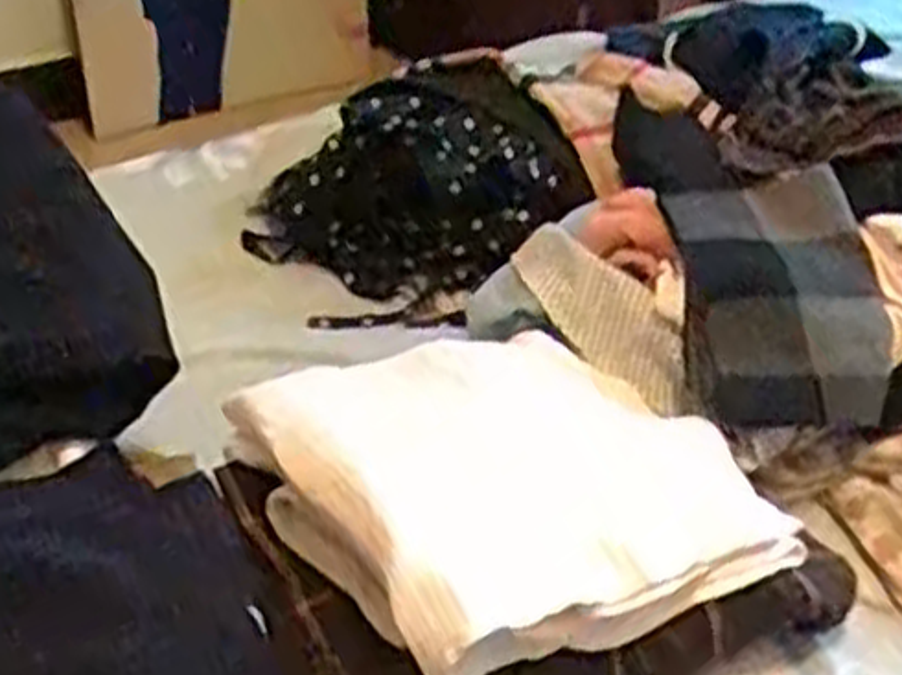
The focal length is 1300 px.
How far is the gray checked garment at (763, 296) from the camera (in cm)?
98.0
